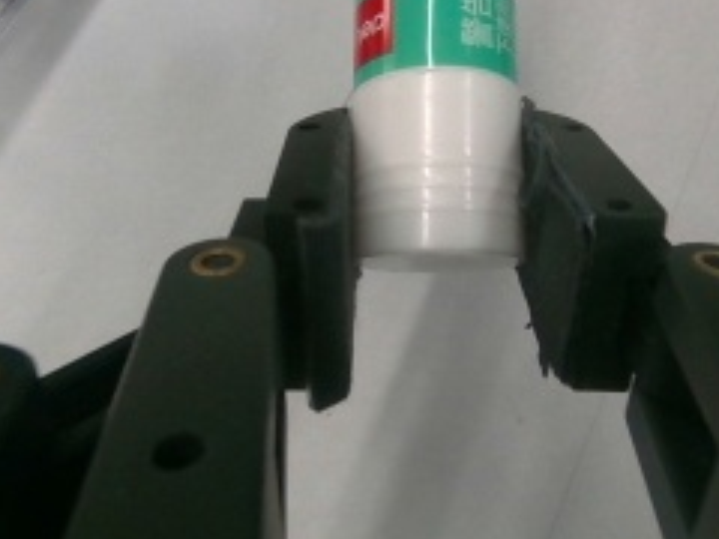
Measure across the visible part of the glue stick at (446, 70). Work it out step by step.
Real size ≈ 2.4 cm
Edge pixels: (355, 70), (513, 70)
Apparent size = 513 - 355 = 158 px
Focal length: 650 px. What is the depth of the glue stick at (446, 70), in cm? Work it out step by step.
Distance = focal length × real size / apparent size = 650 × 2.4 / 158 = 9.9 cm
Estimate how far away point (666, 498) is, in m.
0.075
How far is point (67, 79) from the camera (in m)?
0.188
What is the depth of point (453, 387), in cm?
15.7
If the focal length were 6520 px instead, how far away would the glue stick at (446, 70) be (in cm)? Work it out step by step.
Distance = focal length × real size / apparent size = 6520 × 2.4 / 158 = 99.0 cm
